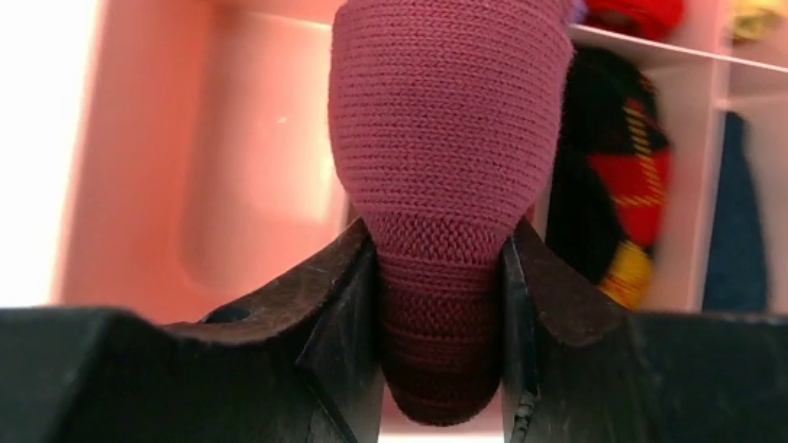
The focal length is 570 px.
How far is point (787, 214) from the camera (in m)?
0.231
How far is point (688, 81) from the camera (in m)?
0.219
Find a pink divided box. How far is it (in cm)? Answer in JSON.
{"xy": [151, 200], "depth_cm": 17.7}
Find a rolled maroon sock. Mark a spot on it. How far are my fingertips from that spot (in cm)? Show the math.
Where the fingertips would meet: at (446, 211), depth ≈ 14.9 cm
Rolled maroon sock: at (443, 144), depth ≈ 10.0 cm
Forward = object depth − fingertip depth = 10.0 − 14.9 = -4.9 cm
Right of the fingertips ≈ 0.1 cm
Down from the fingertips ≈ -1.8 cm
Total distance = √(forward² + right² + down²) = √((-4.9)² + 0.1² + (-1.8)²) = 5.2 cm
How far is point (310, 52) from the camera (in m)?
0.212
